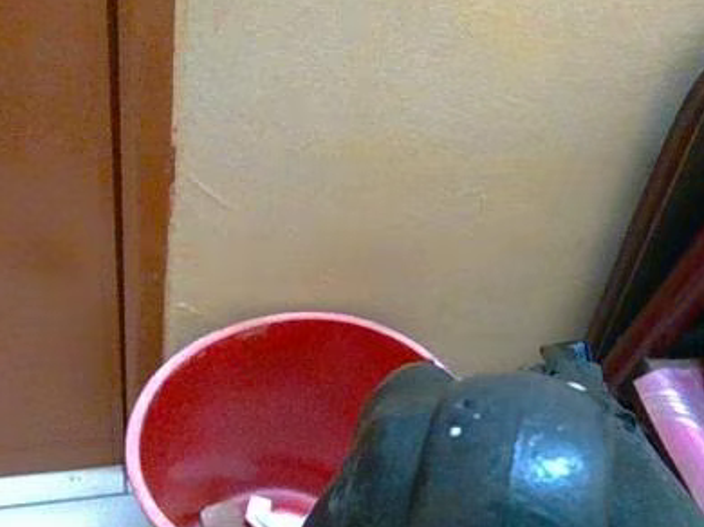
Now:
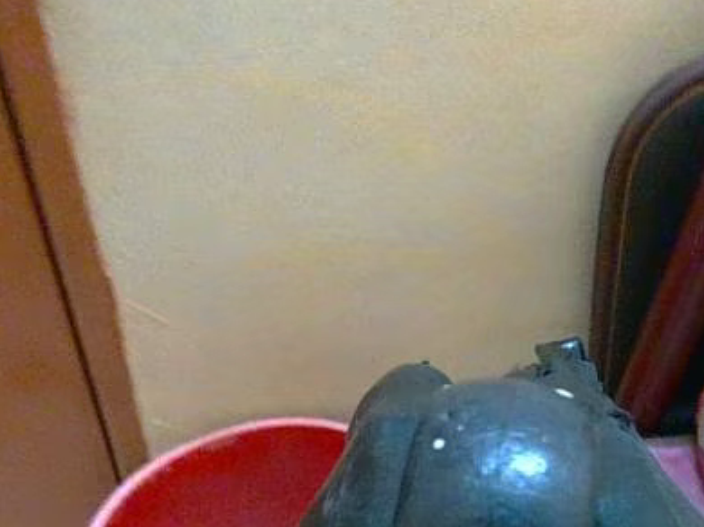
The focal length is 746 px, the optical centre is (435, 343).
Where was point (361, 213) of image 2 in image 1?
[443, 113]
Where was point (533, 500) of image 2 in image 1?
moved
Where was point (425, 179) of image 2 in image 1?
[511, 87]
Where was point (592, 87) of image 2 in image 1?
[684, 20]
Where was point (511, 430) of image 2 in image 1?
moved
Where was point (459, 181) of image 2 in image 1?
[541, 94]
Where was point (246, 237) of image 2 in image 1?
[325, 121]
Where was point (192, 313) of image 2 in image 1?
[248, 193]
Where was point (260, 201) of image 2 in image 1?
[351, 86]
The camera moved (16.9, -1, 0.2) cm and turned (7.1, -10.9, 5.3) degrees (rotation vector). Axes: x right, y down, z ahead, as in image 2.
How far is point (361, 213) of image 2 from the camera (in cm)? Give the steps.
Same point in image 1: (443, 113)
Lens distortion: small
Without the rotation = (443, 113) rotated by (-7.1, 10.9, -5.3) degrees = (568, 202)
Parallax in x = 568 − 361 = 207 px
Pixels from centre = 568 − 435 = 133 px
Depth = (focal length × move right − pixels from centre × move ahead) ÷ parallax = (746 × 16.9 − 133 × 0.2) ÷ 207 = (12607.4 − 26.6) ÷ 207 = 12580.8 ÷ 207 = 60.8 cm
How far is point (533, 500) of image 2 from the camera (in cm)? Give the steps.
Same point in image 1: it moved, so can't triangulate
Estimated depth ≈ 5.8 cm
